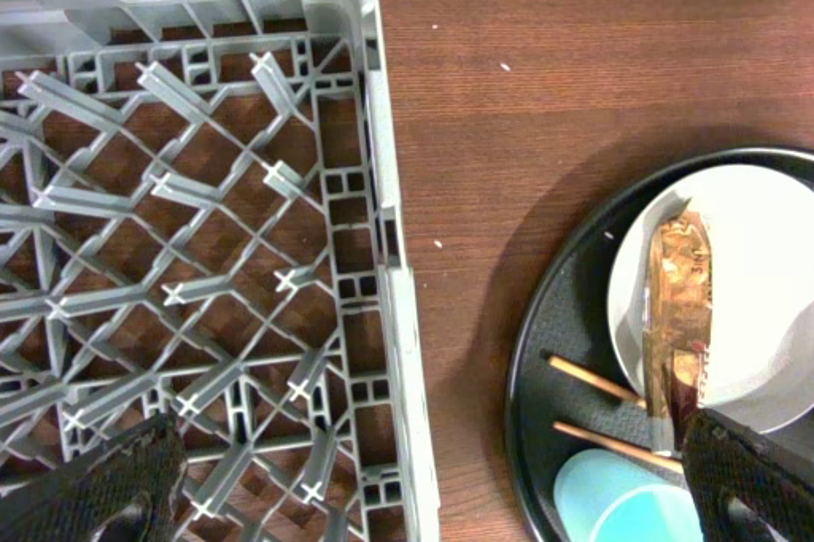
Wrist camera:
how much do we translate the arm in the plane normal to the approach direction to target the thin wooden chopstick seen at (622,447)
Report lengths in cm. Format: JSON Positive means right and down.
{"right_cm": 12.8, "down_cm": 20.5}
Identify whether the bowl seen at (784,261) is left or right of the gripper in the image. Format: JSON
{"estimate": "right"}
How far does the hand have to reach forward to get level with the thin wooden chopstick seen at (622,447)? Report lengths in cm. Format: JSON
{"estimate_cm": 19.4}
